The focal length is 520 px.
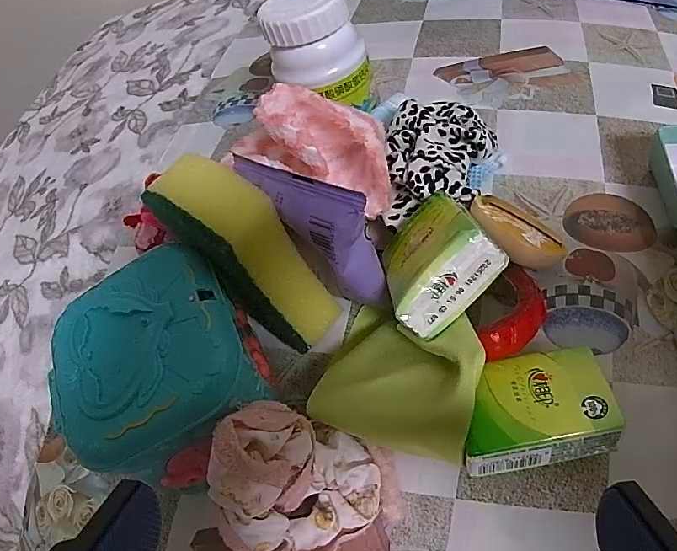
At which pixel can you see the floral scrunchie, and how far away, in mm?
(285, 488), 188 mm

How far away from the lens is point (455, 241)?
191 mm

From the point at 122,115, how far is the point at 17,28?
51.2 centimetres

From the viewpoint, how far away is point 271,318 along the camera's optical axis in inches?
9.12

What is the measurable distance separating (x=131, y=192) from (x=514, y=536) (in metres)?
0.349

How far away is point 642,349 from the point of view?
8.44 inches

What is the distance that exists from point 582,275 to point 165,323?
19.8 centimetres

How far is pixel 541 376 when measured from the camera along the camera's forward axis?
195 millimetres

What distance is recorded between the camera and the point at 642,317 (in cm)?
22.2

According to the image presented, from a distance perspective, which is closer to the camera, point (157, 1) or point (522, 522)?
point (522, 522)

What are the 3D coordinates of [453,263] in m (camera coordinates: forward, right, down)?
(0.193, 0.043, -0.005)

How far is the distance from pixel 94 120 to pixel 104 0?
32.0cm

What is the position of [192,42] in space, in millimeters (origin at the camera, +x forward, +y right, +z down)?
(497, -157, -250)

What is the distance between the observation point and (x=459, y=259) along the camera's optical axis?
193 mm

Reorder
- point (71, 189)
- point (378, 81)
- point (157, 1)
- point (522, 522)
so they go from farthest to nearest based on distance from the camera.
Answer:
1. point (157, 1)
2. point (71, 189)
3. point (378, 81)
4. point (522, 522)

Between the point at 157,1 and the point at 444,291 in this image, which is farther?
the point at 157,1

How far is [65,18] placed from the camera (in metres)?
0.672

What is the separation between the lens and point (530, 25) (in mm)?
370
